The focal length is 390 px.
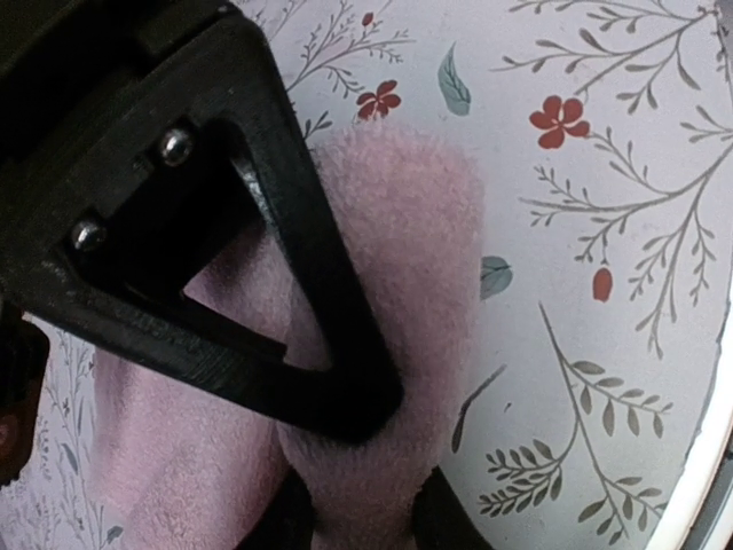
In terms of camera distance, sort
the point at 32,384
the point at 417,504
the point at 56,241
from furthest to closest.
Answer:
the point at 32,384 → the point at 417,504 → the point at 56,241

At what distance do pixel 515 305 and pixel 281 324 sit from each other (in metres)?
0.07

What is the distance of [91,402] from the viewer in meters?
0.19

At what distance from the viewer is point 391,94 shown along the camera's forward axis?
0.13 m

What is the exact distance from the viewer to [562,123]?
0.324 ft

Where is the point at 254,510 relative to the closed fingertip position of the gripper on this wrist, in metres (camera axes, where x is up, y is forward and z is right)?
(-0.022, 0.007, -0.033)

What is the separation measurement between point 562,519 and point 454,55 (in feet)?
0.48

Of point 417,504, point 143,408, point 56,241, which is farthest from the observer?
point 143,408

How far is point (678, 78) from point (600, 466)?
0.375 feet

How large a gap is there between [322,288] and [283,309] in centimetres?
5.7

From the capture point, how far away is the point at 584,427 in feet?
0.27

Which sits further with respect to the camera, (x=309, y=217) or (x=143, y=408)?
(x=143, y=408)

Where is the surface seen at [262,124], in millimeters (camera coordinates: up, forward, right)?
(22, 56, -15)

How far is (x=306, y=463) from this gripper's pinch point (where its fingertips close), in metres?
0.02

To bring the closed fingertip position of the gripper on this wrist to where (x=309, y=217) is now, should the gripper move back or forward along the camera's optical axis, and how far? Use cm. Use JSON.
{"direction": "back", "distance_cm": 3.1}

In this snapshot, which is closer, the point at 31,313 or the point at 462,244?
the point at 31,313

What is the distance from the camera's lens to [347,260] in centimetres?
6.6

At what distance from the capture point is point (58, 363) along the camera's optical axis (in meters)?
0.22

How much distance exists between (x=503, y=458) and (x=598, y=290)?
5.0cm

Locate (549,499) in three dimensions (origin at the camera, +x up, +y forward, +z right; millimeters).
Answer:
(-60, 81, 48)

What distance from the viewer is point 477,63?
11.5 centimetres

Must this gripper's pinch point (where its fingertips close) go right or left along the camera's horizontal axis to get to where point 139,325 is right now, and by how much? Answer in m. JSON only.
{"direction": "left", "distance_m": 0.035}

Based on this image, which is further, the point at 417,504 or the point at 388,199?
the point at 388,199

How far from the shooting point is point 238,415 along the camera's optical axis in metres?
0.12

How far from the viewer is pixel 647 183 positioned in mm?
85

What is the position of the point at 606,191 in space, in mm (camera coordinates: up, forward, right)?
(21, 90, 66)

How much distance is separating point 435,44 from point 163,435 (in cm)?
18.1
